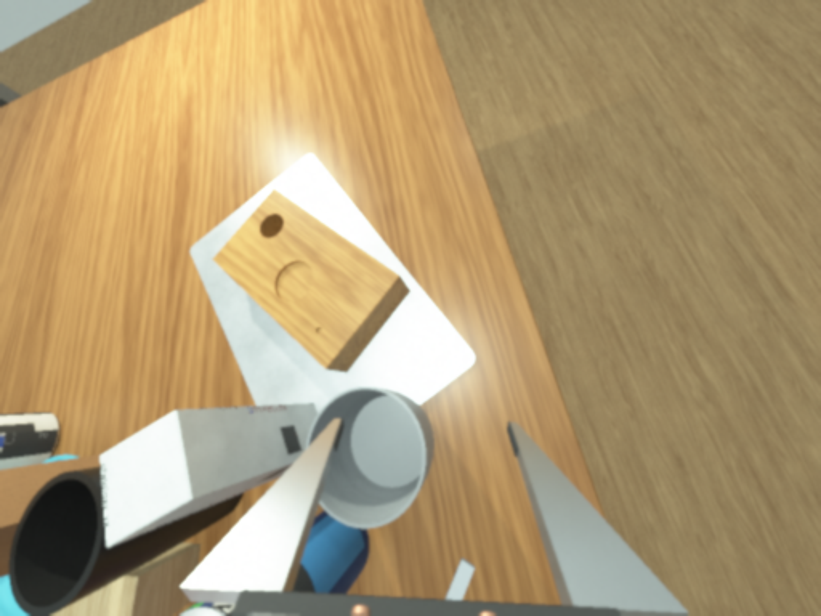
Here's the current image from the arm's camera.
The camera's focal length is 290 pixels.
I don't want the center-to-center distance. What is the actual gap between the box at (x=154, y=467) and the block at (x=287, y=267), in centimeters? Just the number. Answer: 4.1
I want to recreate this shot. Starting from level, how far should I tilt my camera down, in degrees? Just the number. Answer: 69
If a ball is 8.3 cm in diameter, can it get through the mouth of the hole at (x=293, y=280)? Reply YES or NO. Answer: NO.
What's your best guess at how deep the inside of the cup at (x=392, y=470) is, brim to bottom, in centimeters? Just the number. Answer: 6.0
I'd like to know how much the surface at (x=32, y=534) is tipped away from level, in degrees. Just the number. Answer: 89
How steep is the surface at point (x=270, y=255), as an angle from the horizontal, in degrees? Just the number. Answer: 0
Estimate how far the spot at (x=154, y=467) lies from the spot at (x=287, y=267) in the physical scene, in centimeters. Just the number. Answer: 18.1
